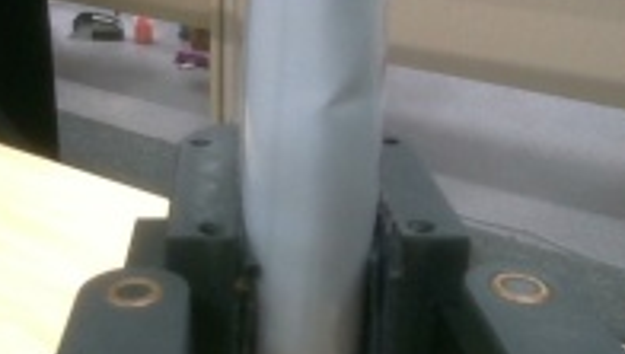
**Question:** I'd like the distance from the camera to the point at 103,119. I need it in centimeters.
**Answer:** Looks like 195.0cm.

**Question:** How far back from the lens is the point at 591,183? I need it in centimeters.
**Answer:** About 181.4cm.

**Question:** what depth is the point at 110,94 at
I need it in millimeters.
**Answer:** I'd estimate 2104mm.

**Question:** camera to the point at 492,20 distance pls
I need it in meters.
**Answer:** Depth: 1.443m.

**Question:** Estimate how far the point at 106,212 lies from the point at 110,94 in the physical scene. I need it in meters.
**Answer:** Roughly 1.718m in a straight line.

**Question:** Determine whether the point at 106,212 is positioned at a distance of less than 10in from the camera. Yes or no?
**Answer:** no

